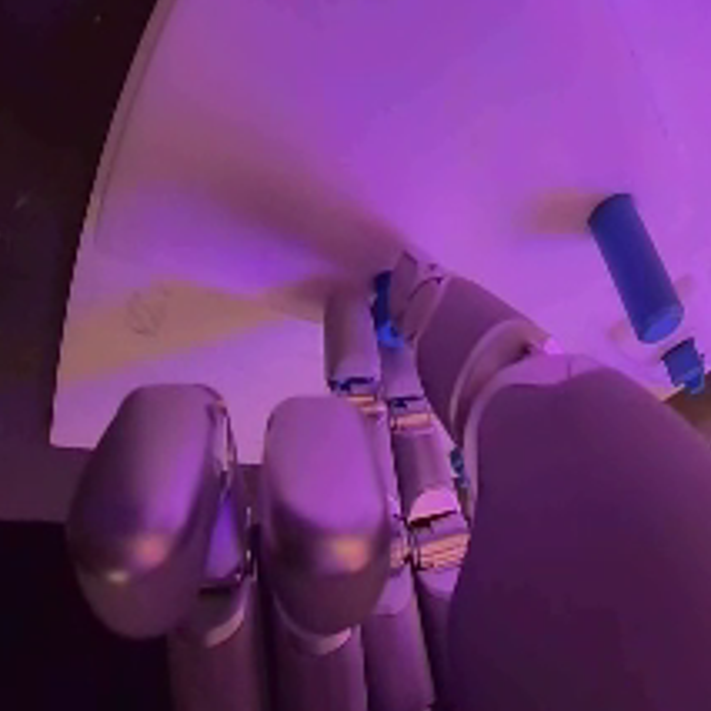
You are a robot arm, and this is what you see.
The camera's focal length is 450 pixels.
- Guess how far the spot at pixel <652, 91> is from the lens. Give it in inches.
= 4.1
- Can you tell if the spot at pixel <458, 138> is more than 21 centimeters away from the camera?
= No.
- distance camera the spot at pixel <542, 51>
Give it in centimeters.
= 9.8
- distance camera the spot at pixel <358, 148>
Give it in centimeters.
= 11.4
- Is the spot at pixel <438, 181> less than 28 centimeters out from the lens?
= Yes.
